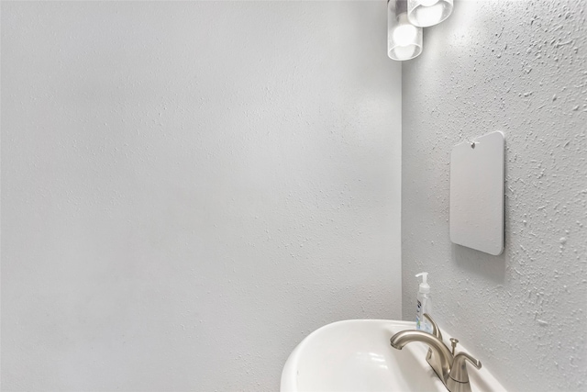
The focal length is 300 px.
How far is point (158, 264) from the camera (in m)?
1.06
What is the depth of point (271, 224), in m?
1.06
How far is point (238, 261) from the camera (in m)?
1.06
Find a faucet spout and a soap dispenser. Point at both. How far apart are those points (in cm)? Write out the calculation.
Faucet spout: pixel (435, 346), depth ≈ 64.9 cm
Soap dispenser: pixel (423, 305), depth ≈ 77.8 cm
Gap in the image plane ≈ 5.2 cm
Depth gap = 77.8 - 64.9 = 12.9 cm
Distance = sqrt(gap in the image plane^2 + depth gap^2) = sqrt(5.2^2 + 12.9^2) = 13.9 cm
